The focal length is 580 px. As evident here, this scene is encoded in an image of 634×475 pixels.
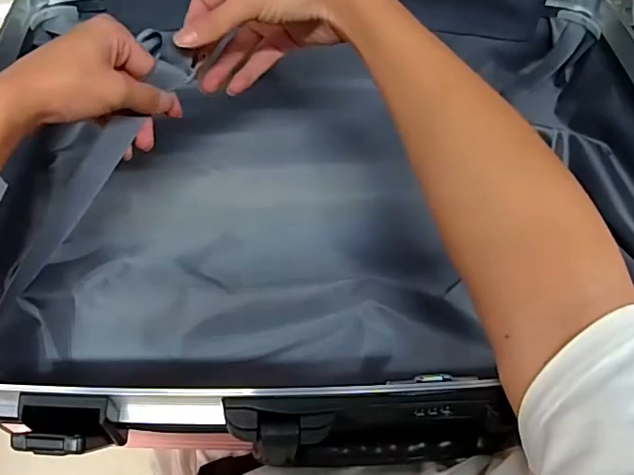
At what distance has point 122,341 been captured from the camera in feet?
1.434

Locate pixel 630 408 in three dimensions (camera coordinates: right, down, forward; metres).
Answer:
(0.134, 0.066, 0.208)

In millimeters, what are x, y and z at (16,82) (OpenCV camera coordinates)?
(-164, -91, 286)

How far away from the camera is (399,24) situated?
331 millimetres

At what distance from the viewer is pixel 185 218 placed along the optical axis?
0.499 meters

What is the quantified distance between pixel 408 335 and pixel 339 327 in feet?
0.197

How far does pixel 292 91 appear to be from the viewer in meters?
0.602

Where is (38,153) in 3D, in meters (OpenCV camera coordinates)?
(-0.255, -0.082, 0.491)

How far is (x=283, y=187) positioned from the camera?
20.97 inches

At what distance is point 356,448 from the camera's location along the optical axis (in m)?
0.315

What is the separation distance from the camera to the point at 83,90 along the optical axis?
31.4 centimetres

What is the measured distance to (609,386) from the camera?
0.221 metres

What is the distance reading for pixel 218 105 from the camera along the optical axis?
1.933 ft
